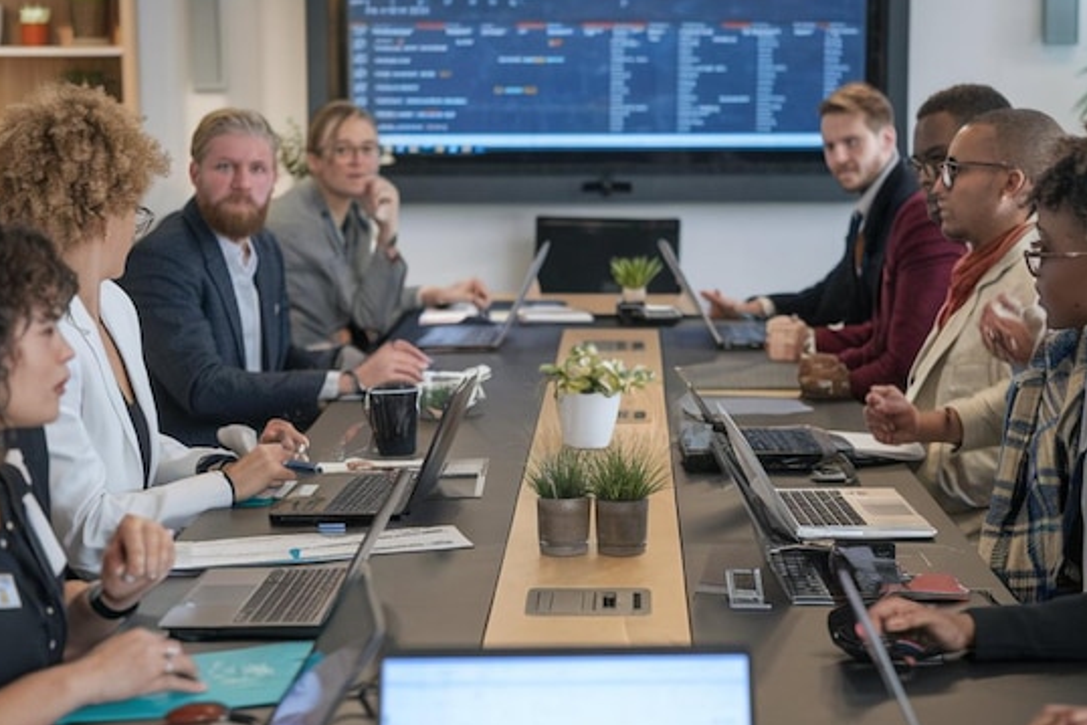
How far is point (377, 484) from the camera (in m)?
2.96
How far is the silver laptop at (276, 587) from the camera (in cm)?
238.1
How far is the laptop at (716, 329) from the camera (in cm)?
509.0
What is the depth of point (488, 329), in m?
5.12
